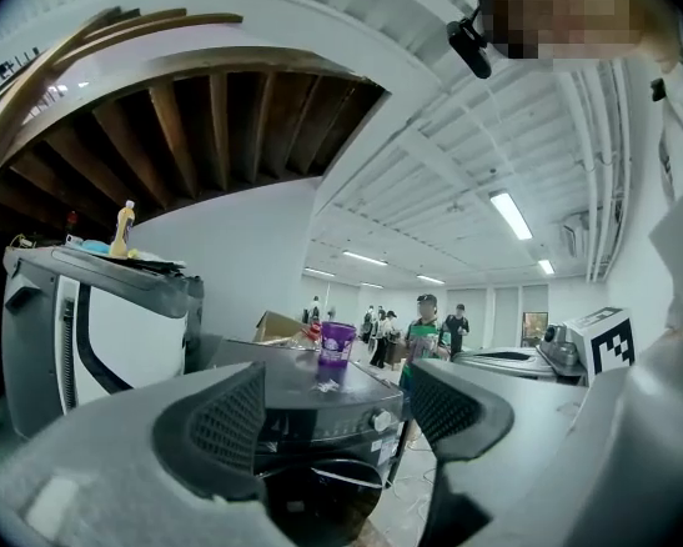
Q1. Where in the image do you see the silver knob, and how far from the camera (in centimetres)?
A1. x=378, y=421, 45 centimetres

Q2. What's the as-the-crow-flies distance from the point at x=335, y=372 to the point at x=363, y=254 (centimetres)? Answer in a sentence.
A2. They're about 417 centimetres apart.

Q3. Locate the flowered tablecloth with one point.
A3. I'd need a view that shows the flowered tablecloth, and this one doesn't.

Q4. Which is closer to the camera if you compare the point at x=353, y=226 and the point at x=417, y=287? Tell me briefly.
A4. Should be the point at x=353, y=226.

